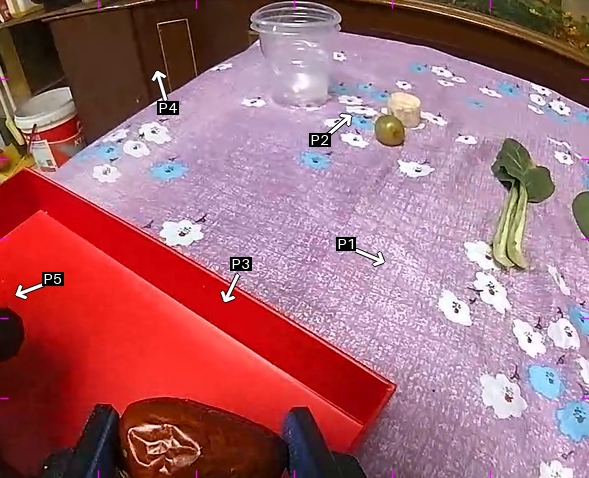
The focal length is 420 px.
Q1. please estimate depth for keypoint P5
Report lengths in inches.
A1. 7.2

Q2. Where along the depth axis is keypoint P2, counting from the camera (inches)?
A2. 13.8

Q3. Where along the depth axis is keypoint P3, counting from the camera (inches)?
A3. 6.5

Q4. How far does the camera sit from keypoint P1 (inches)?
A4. 8.8

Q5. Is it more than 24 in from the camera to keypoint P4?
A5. Yes.

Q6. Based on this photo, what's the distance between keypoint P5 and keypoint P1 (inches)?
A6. 7.7

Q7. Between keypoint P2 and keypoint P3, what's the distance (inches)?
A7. 9.4

